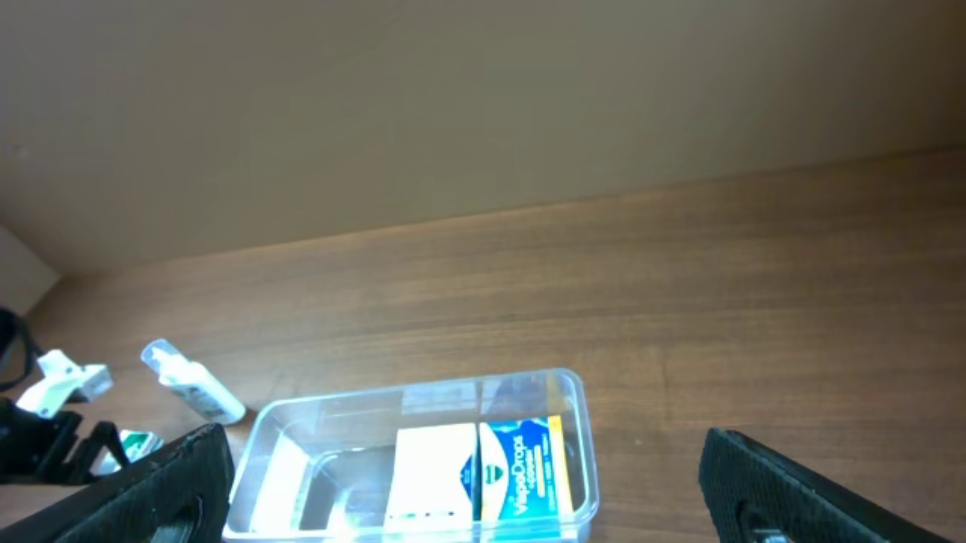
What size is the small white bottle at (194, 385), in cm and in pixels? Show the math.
Real size ~ 13.9 cm
Opposite edges: (146, 347), (238, 419)
Size in pixels = sqrt((238 - 146)**2 + (419 - 347)**2) = 117 px
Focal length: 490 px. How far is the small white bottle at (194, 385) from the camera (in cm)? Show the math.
Depth = focal length * real size / size in pixels = 490 * 13.9 / 117 = 58.2 cm
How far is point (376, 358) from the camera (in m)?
0.627
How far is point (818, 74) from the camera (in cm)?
60.2
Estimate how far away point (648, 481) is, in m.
0.444
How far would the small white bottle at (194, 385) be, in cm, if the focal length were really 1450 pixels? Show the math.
Depth = focal length * real size / size in pixels = 1450 * 13.9 / 117 = 172.3 cm
